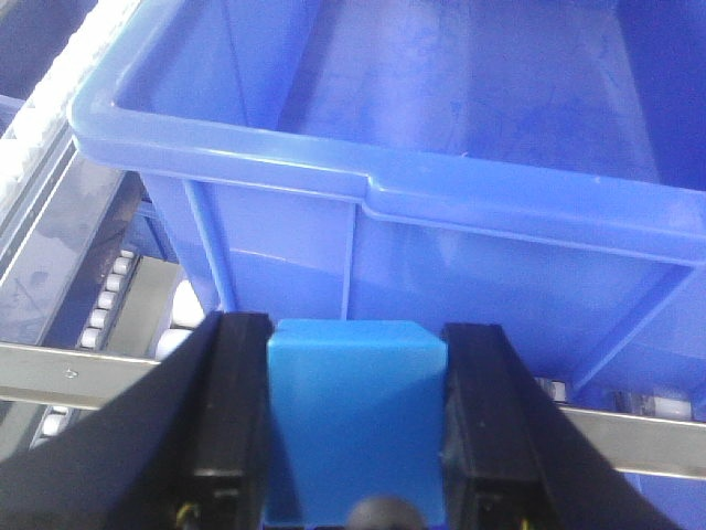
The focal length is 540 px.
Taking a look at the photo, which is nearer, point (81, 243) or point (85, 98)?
point (85, 98)

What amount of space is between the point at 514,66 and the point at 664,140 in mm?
149

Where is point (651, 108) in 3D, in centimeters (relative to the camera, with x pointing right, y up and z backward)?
(26.3, 11.1, -46.7)

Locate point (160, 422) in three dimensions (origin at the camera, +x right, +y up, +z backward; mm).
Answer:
(-25, -25, -76)

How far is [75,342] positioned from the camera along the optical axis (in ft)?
1.103

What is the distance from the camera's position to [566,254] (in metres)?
0.222

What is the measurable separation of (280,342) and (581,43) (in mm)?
552

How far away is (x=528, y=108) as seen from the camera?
1.576 feet

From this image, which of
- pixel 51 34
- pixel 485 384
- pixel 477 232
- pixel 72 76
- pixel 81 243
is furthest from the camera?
pixel 51 34

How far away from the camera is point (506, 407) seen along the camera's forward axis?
9.0cm

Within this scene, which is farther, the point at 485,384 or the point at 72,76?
the point at 72,76

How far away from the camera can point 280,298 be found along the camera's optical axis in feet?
0.974

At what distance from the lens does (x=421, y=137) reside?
0.451 meters

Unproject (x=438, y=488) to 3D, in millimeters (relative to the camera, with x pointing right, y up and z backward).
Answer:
(19, -48, -107)

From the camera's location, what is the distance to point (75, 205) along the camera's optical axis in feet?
1.199

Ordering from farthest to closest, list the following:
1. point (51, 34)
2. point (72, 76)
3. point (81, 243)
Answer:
point (51, 34) → point (72, 76) → point (81, 243)

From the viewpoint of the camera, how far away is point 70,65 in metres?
0.504

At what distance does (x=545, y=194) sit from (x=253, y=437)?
0.469 ft

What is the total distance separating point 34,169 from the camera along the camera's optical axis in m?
0.436

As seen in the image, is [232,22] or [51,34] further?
[51,34]

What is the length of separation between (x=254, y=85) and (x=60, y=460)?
13.12 inches

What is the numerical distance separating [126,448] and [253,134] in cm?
14.8

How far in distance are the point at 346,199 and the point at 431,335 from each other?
0.331ft
